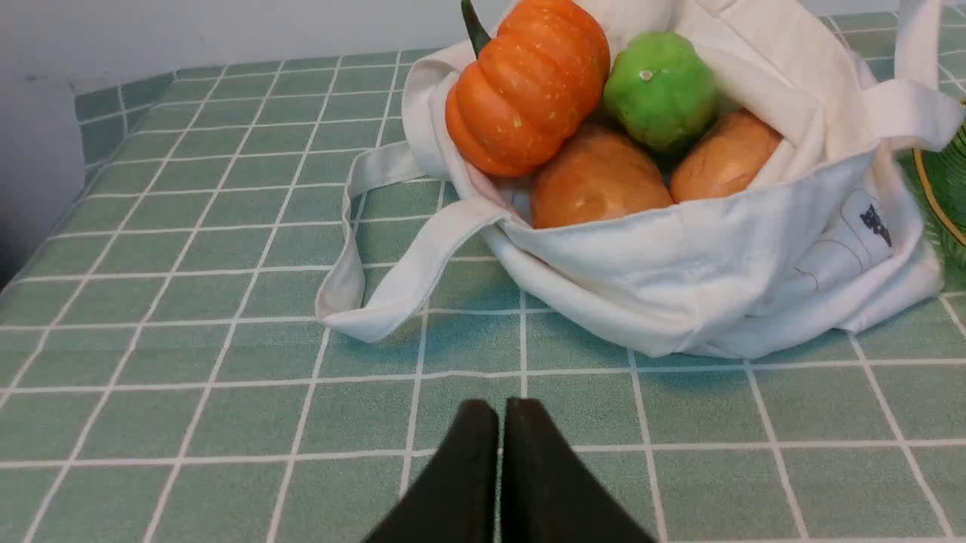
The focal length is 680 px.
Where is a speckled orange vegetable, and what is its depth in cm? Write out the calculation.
Pixel: (524, 95)
Endpoints: (451, 88), (602, 88)
Size in pixels = 602 - 451 = 151 px
Real size ≈ 6.6 cm
Depth = focal length × real size / size in pixels = 680 × 6.6 / 151 = 29.7 cm
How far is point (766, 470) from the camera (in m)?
0.25
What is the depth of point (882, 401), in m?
0.27
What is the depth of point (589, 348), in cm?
30.0
